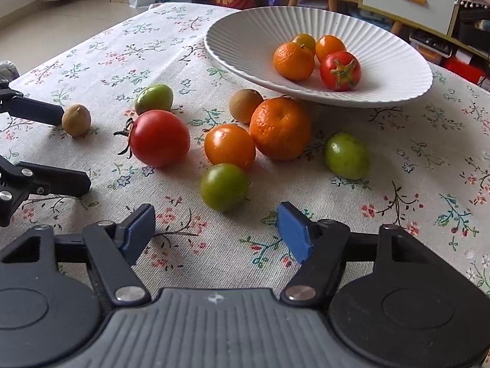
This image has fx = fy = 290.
Which direction, right or left, would a robot push the green tomato at (224, 182) to get it to the small tan fruit at (75, 120)?
=> left
Is the measured width of the green tomato at (224, 182) above 1 cm? Reply YES or NO.
=> YES
Keeping the red tomato at (341, 71) where it is, which way must the white ribbed plate at (244, 39) be moved to reach it, right or left?
=> right
